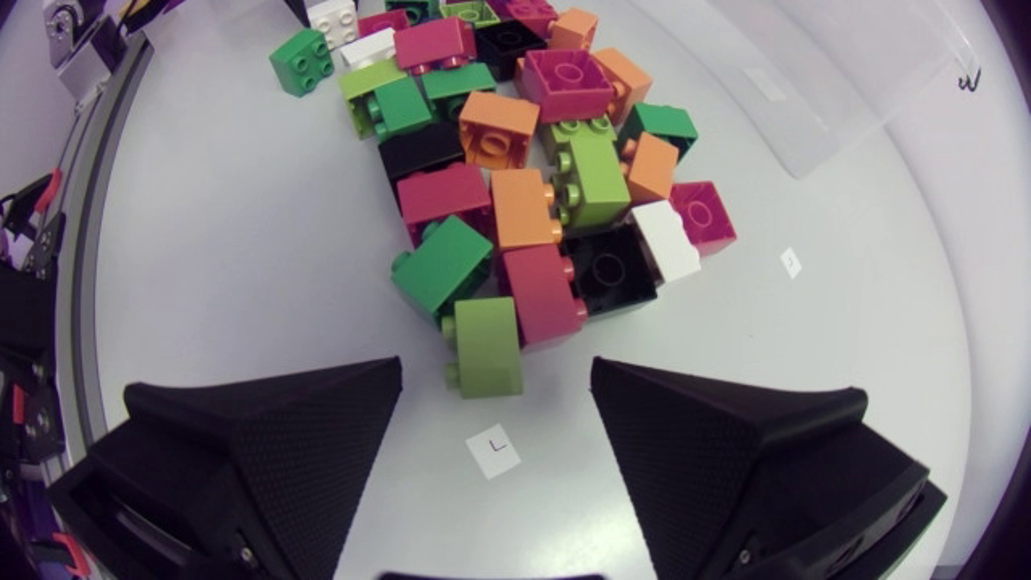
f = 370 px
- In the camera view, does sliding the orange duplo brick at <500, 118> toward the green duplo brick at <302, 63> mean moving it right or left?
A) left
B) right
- A
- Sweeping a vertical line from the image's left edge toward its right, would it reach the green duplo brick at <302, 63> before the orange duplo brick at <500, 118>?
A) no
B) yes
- B
